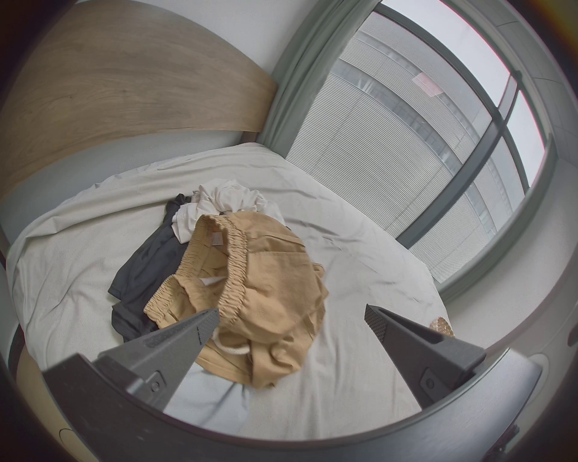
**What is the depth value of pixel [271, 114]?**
About 97.9 cm

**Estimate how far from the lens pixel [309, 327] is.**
About 26.1 cm

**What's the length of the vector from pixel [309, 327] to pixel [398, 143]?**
About 141.8 cm

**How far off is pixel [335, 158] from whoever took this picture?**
About 118.4 cm

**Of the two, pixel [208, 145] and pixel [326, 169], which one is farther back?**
Pixel [326, 169]

